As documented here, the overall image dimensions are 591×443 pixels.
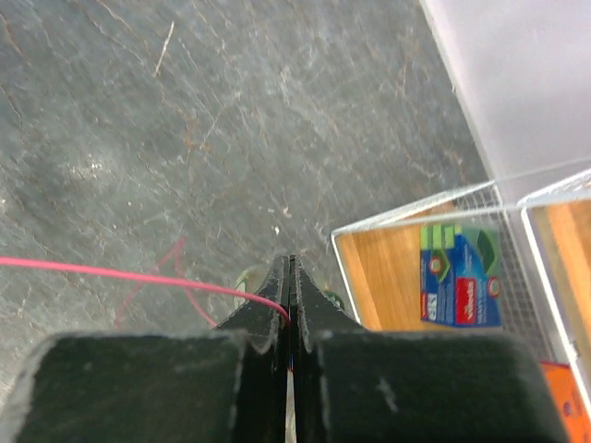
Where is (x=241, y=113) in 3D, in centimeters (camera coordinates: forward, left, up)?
(41.1, 6.0, 12.4)

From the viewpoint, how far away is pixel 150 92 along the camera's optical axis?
37.6 cm

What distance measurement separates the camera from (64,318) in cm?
32.5

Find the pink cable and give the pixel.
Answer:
(138, 276)

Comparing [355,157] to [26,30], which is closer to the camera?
[26,30]

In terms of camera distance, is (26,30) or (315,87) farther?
(315,87)

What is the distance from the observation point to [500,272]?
1.415ft

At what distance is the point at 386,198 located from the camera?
0.473 meters

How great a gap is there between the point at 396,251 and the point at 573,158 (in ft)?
0.886

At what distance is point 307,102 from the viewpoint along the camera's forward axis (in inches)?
17.53

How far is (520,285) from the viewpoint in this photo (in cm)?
51.4

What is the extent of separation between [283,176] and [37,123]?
0.247m

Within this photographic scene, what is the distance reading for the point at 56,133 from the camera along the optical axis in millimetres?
339

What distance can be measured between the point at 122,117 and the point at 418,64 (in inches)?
16.10

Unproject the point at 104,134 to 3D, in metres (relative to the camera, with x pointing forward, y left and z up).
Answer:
(0.355, 0.187, 0.087)

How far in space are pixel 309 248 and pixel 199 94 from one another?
212 mm

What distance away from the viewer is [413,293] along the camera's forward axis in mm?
458

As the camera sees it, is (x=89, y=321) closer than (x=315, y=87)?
Yes
